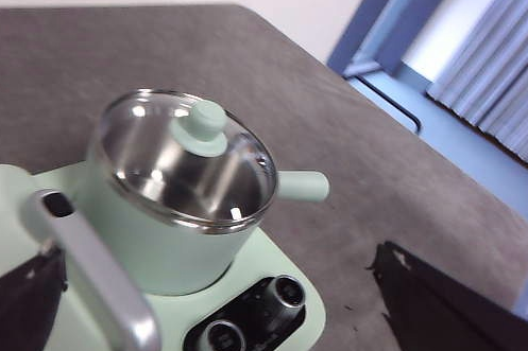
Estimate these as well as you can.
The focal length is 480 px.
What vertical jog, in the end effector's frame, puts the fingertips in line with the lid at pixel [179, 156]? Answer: Go 6.7 cm down.
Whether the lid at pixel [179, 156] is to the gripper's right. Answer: No.
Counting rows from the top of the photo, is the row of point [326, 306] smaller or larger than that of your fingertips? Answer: The row number is larger for point [326, 306].
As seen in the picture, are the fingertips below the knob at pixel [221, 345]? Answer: No.
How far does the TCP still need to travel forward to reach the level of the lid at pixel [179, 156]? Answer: 23.6 cm in the pointing direction.
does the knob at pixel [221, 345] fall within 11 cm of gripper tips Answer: No.
